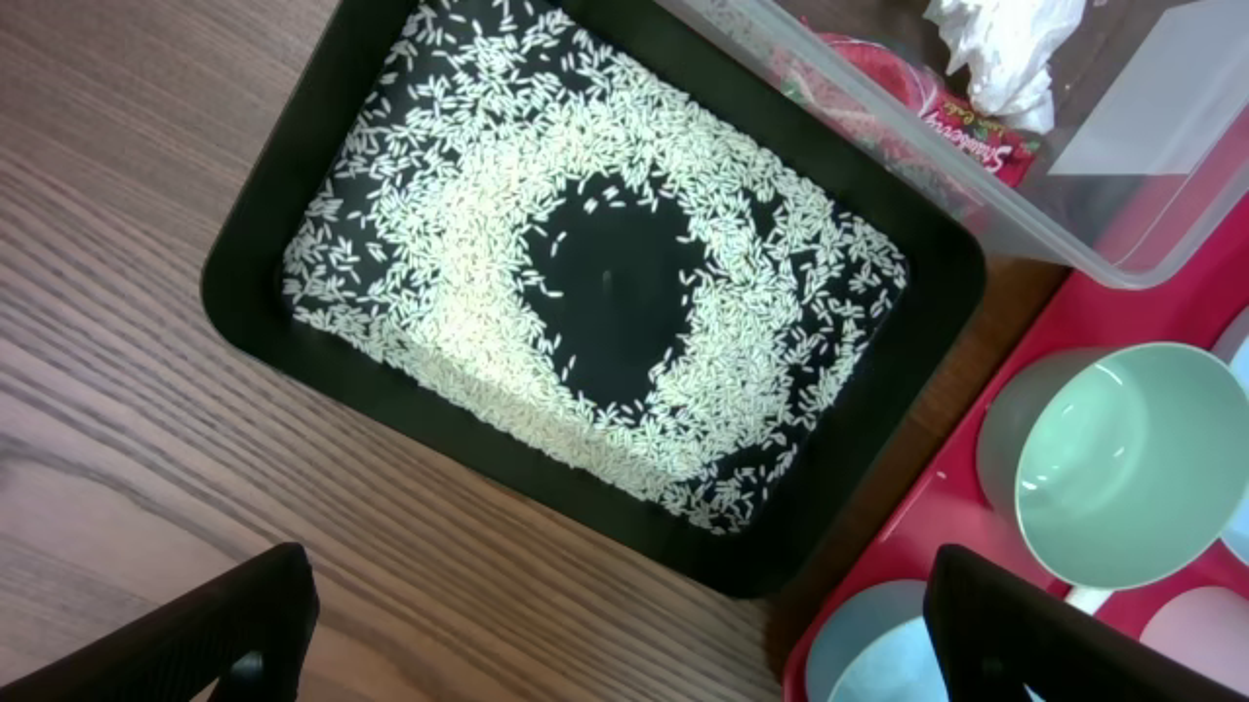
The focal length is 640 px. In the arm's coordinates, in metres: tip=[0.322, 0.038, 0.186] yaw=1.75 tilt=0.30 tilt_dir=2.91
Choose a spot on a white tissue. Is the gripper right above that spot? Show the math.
White tissue: at (1004, 36)
Where the gripper would land: (570, 350)
Gap right in the picture ≈ 0.171 m
Gap up in the picture ≈ 0.132 m
Picture right, in the arm's axes = (cos(yaw), sin(yaw)) = (cos(1.75), sin(1.75)) = (-0.178, 0.984)
Picture up, in the arm's axes = (-sin(yaw), cos(yaw)) = (-0.984, -0.178)
Move = gap right * picture right + gap up * picture up = 0.171 * (-0.178, 0.984) + 0.132 * (-0.984, -0.178) = (-0.160, 0.145) m
Target = tip + move = (0.322, 0.038) + (-0.160, 0.145) = (0.162, 0.183) m
Length of the move = sqrt((-0.160)^2 + 0.145^2) = 0.216 m
Lined up (within 0.02 m)? 0.216 >= 0.02, so no
